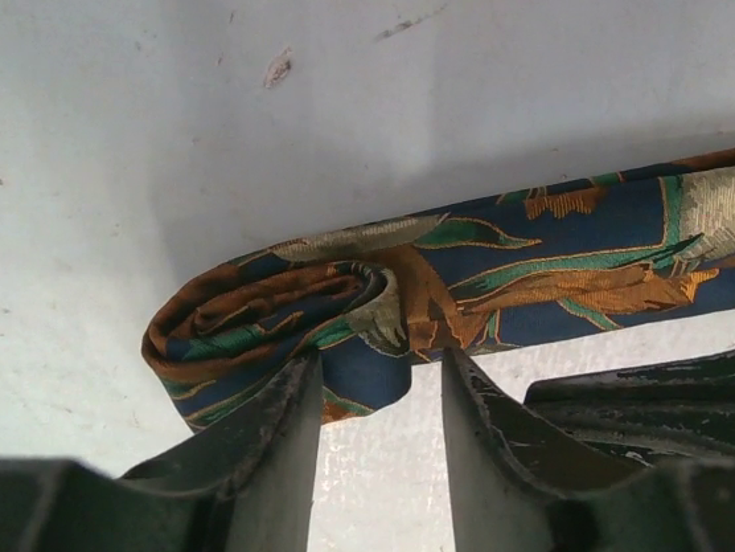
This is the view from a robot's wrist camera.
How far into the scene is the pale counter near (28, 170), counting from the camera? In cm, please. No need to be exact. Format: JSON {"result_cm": 14}
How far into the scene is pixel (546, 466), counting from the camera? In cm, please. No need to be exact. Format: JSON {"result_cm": 7}
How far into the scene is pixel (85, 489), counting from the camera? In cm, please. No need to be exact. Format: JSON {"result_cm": 4}
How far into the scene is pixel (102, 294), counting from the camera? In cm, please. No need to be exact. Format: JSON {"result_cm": 16}
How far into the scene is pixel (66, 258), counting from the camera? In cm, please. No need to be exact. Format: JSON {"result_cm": 16}
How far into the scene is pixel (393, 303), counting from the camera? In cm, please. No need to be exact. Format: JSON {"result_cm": 14}
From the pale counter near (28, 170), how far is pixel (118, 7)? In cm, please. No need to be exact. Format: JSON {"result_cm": 5}
